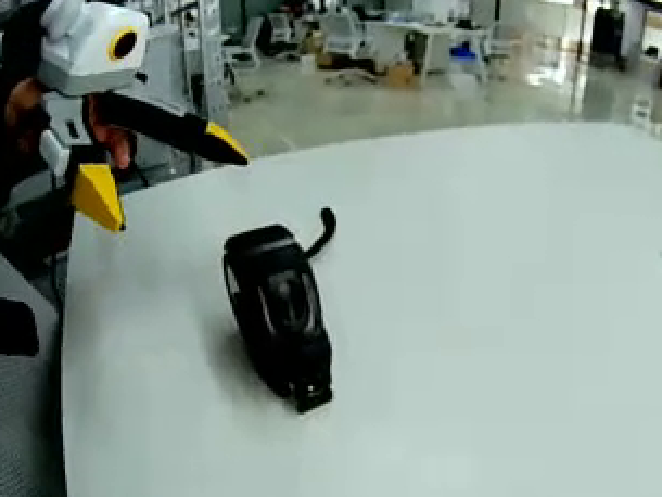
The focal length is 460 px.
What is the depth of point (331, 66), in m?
4.528
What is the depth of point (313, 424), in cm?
26.2
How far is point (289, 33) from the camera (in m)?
4.681
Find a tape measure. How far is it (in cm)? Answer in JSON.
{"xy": [278, 311], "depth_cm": 27.0}
